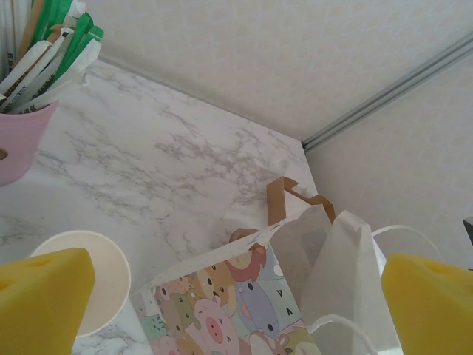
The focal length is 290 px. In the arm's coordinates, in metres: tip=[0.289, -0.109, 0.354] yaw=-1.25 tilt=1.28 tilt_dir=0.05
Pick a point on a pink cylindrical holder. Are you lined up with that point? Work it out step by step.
Pink cylindrical holder: pixel (22, 131)
Where the gripper would land if lowered straight down: (22, 352)
Gap right in the picture: about -0.094 m
Gap up in the picture: about 0.165 m
Picture right, in the arm's axes = (cos(yaw), sin(yaw)) = (cos(-1.25), sin(-1.25)) = (0.315, -0.949)
Picture up, in the arm's axes = (-sin(yaw), cos(yaw)) = (0.949, 0.315)
Move = gap right * picture right + gap up * picture up = -0.094 * (0.315, -0.949) + 0.165 * (0.949, 0.315) = (0.127, 0.141) m
Goal = tip + move = (0.289, -0.109) + (0.127, 0.141) = (0.416, 0.032) m
Distance to move = sqrt(0.127^2 + 0.141^2) = 0.190 m
Lined up (within 0.02 m)? 0.190 >= 0.02, so no
